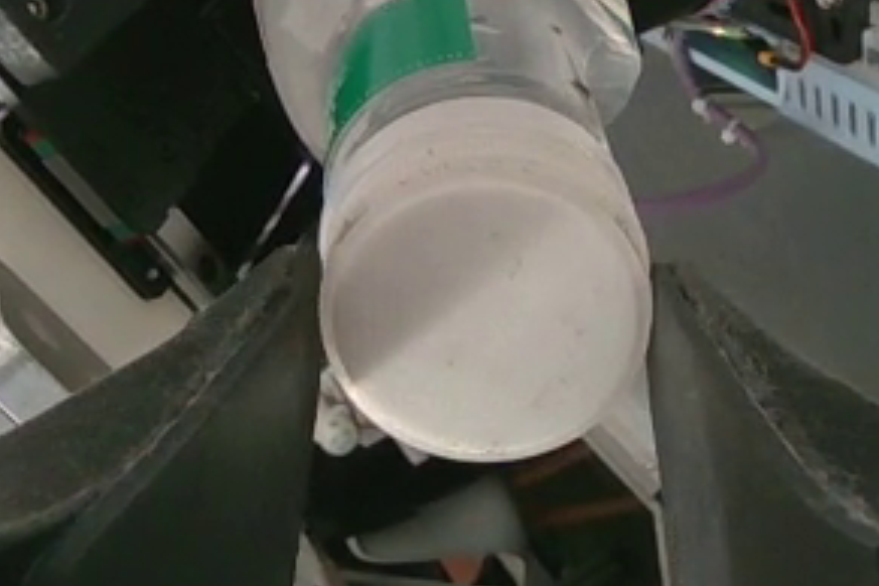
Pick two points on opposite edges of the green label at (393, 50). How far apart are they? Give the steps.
Real size ~ 2.2 cm
Endpoints: (337, 81), (467, 10)
Size in pixels = sqrt((467 - 337)**2 + (81 - 10)**2) = 148 px
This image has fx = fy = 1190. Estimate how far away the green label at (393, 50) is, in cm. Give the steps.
Distance = focal length * real size / size in pixels = 1190 * 2.2 / 148 = 17.7 cm
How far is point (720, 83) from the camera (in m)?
0.623
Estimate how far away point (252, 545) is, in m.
0.098
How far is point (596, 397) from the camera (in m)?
0.139
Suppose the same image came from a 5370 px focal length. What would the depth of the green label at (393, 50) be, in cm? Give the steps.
Distance = focal length * real size / size in pixels = 5370 * 2.2 / 148 = 79.8 cm
